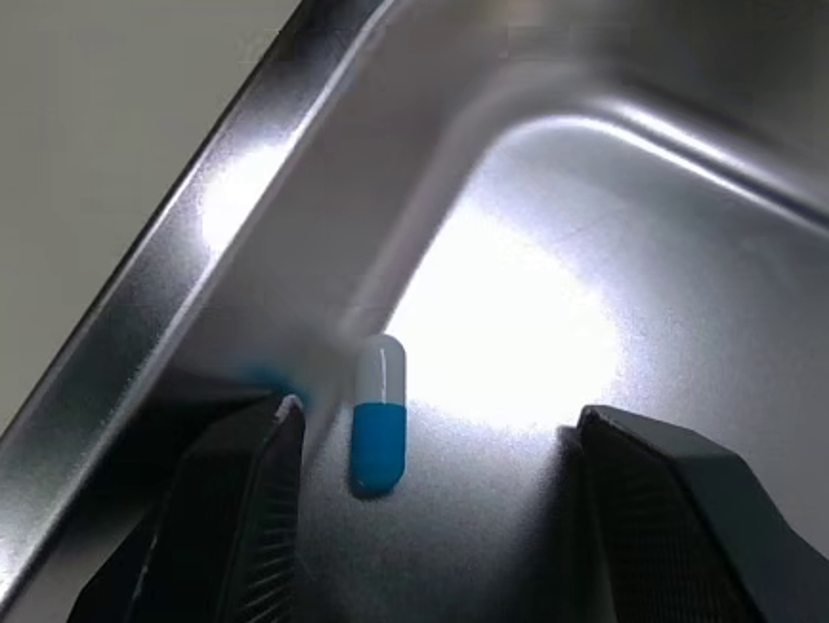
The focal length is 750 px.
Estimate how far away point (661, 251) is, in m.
0.118
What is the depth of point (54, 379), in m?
0.078
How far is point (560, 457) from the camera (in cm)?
10.7
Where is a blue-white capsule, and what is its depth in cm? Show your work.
Position in the image: (379, 413)
Endpoints: (378, 335), (378, 494)
Apparent size = 494 - 335 = 159 px
Actual size ≈ 2.2 cm
Depth = focal length * actual size / apparent size = 750 * 2.2 / 159 = 10.4 cm
